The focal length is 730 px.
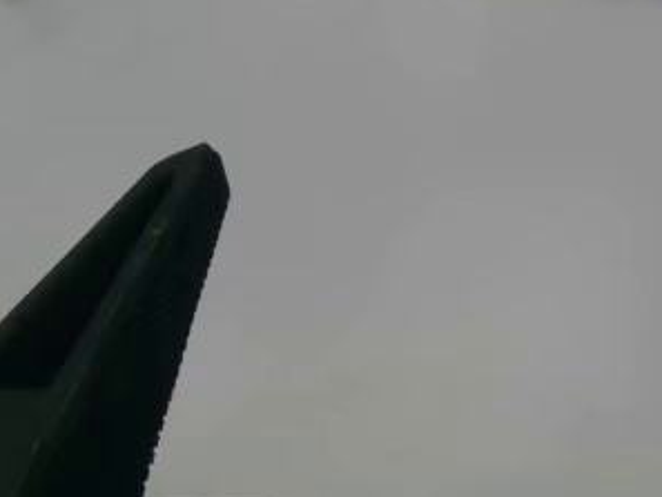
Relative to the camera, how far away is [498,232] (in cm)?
29.6

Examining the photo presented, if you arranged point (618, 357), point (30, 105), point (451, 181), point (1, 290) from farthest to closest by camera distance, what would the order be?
point (30, 105) → point (451, 181) → point (1, 290) → point (618, 357)

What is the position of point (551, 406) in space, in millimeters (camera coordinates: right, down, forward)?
(75, 54, 240)

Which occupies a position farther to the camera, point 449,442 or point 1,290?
point 1,290

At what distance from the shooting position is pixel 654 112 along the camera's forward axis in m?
0.345

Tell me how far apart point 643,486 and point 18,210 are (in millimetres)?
265

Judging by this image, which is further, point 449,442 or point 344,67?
point 344,67

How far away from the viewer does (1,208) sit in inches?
12.86

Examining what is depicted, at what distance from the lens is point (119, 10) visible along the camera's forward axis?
1.437 feet

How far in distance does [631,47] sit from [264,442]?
297 millimetres

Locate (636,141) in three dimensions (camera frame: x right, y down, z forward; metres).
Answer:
(0.148, -0.052, 0.331)

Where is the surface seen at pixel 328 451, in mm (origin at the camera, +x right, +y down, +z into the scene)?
(0, 64, 237)

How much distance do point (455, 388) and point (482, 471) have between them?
3.1 cm

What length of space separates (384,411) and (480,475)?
3.8cm

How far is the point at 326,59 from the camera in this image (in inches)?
15.40

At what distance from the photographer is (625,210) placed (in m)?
0.300

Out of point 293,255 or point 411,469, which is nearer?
point 411,469

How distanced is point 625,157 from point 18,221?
0.266 meters

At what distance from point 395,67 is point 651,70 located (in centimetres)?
14.1

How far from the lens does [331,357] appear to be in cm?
26.1

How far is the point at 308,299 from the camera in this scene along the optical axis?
279mm

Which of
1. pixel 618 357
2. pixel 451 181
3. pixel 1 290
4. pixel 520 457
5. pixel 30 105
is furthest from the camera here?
pixel 30 105

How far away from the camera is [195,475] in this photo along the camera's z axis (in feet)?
0.774
